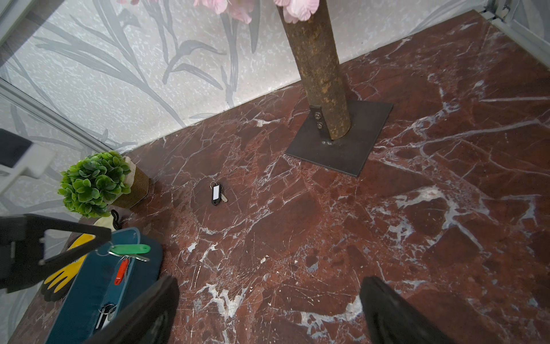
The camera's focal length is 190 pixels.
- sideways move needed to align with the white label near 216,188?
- Left: 11.5 cm
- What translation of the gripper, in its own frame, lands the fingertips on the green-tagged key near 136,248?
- Left: 22.6 cm, down: 16.5 cm, forward: 17.5 cm
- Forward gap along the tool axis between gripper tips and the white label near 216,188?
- 29.5 cm
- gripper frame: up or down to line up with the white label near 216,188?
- Down
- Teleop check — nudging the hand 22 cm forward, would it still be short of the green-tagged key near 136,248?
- No
